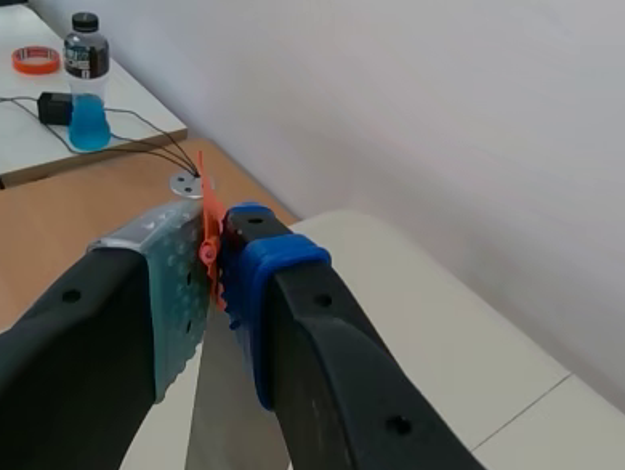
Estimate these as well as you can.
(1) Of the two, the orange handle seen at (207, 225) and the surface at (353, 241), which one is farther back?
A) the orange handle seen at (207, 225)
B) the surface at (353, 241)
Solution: B)
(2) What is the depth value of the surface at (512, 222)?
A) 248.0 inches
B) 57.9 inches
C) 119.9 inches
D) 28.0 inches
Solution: D)
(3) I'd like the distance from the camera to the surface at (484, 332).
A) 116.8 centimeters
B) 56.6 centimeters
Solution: B)
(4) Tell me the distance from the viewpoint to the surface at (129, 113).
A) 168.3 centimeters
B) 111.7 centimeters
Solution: B)
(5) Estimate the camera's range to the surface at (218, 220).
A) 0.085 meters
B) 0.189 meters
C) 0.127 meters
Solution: C)
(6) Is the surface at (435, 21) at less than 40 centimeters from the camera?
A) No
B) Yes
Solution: A)
